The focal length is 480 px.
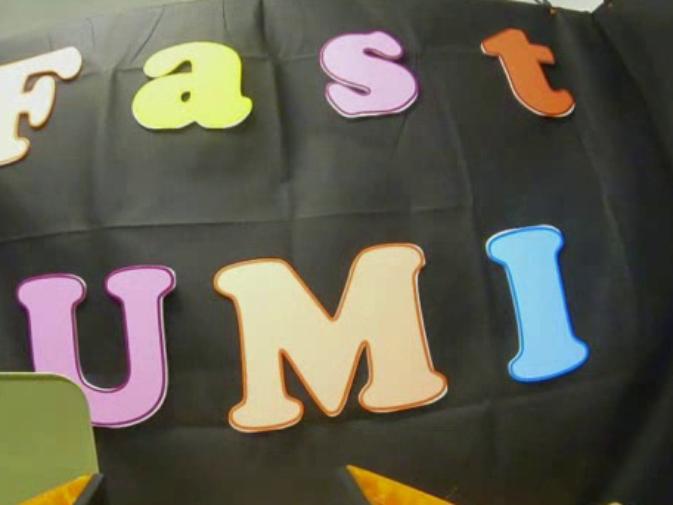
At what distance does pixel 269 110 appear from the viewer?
80.2 cm

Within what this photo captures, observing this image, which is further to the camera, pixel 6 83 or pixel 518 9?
pixel 518 9

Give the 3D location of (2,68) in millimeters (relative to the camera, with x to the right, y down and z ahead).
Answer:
(-692, -474, 760)

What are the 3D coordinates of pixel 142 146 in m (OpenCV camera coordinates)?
(-0.333, -0.216, 0.758)

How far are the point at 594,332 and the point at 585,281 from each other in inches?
4.06

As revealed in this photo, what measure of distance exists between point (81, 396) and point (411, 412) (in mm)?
505

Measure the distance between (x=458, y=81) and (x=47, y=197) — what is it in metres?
0.80

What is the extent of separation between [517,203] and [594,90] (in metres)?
0.39

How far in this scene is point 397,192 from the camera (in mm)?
777

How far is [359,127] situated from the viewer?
0.81m

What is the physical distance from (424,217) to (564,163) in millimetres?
322

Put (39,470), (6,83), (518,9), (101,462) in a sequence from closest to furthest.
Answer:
(39,470) < (101,462) < (6,83) < (518,9)

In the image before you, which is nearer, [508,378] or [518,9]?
[508,378]

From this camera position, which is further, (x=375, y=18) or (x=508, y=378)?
(x=375, y=18)

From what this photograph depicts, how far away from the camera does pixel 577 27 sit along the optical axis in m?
0.90

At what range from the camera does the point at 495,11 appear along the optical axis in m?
0.90

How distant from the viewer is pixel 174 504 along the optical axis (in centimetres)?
62.9

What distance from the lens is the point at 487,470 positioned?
27.05 inches

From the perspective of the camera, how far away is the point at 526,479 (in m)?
0.69

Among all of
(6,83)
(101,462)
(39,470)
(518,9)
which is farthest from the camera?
(518,9)

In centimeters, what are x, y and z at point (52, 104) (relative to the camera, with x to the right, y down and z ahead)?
(-53.5, -34.1, 75.5)

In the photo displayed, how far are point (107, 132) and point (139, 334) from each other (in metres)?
0.42

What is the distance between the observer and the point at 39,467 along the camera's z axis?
12.37 inches
